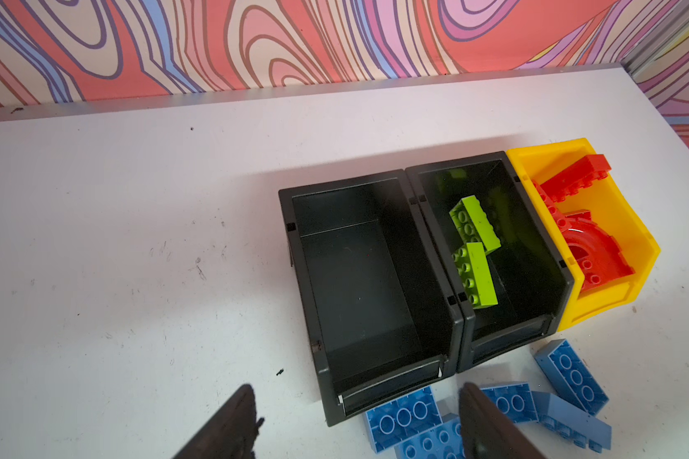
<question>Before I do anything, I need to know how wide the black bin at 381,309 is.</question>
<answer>11.9 centimetres</answer>
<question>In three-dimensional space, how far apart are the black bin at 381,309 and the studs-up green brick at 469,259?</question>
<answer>10.6 centimetres</answer>
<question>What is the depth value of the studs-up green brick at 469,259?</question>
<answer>29.7 centimetres</answer>
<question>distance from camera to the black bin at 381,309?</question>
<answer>29.2 centimetres</answer>
